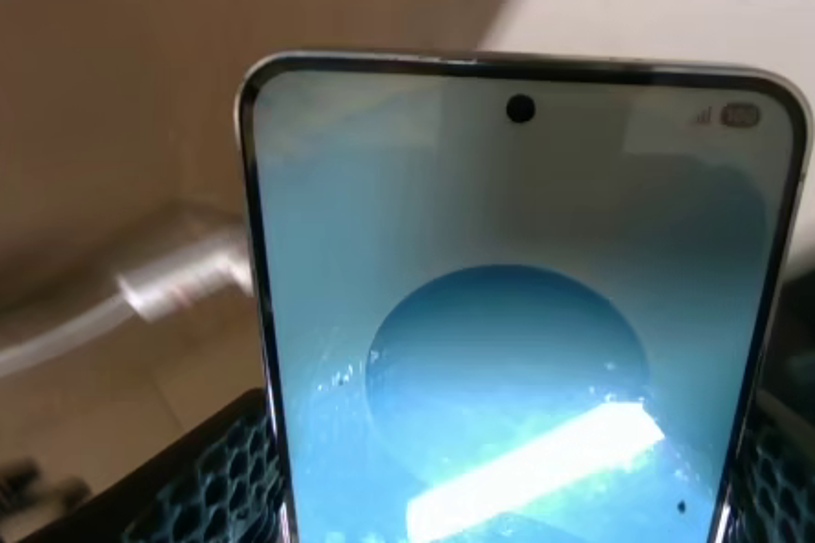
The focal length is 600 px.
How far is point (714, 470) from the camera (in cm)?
9.1
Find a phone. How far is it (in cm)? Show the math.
Position in the image: (522, 208)
Opposite edges: (259, 299), (773, 299)
Apparent span = 773 - 259 = 514 px
Physical span ≈ 7.2 cm
Depth = focal length * physical span / apparent span = 600 * 7.2 / 514 = 8.4 cm
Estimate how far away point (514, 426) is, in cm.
8.9
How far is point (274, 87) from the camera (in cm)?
7.5
